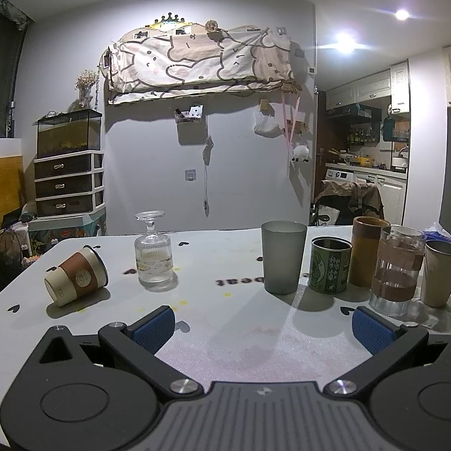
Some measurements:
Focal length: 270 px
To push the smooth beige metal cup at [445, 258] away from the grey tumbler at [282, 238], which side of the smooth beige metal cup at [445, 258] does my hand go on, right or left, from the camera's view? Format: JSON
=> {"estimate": "left"}
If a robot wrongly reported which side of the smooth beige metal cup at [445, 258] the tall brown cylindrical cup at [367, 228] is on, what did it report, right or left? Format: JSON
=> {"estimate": "right"}
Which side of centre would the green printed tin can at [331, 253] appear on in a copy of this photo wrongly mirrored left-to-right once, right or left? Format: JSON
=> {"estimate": "left"}
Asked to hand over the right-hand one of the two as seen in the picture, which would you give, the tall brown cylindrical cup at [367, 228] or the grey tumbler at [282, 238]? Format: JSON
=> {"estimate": "the tall brown cylindrical cup"}
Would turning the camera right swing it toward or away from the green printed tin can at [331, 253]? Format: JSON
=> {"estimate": "toward"}
